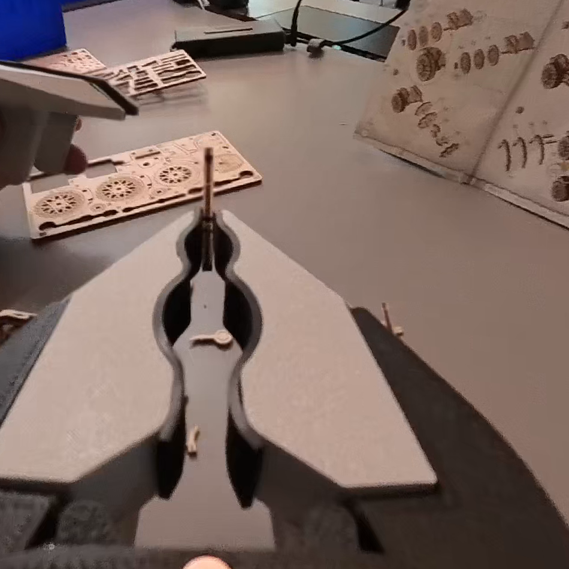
camera-to-surface at (168, 97) distance: 0.46 m.
the surface at (168, 97) → the surface at (557, 259) length: 0.36 m.
proximity winner the surface at (554, 419) vs the surface at (290, 489): The surface at (290, 489).
closer to viewer the surface at (557, 259) vs the surface at (132, 471): The surface at (132, 471).
the surface at (451, 428) z-depth: 0.08 m.
